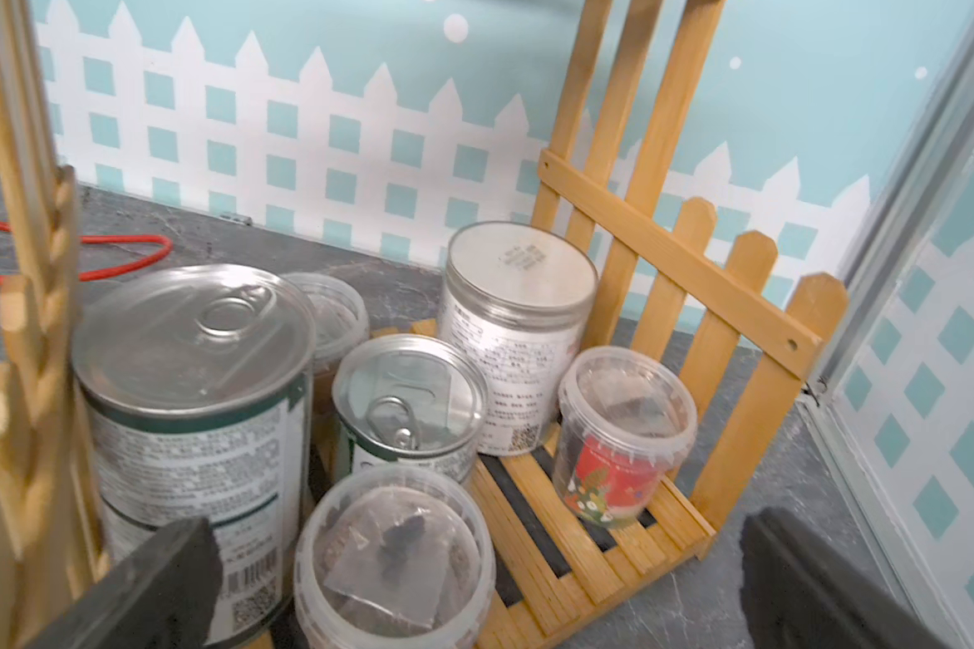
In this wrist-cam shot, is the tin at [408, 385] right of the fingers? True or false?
false
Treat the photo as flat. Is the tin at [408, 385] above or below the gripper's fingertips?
above
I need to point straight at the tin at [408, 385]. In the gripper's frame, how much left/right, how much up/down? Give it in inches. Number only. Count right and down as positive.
(-1.4, 3.8)
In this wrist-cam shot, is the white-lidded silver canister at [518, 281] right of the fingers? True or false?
true
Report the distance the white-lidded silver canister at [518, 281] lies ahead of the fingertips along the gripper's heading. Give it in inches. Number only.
7.9
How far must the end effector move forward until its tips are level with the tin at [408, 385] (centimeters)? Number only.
15.9
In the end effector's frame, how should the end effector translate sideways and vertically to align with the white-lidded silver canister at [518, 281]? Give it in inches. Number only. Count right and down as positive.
(0.8, 2.5)
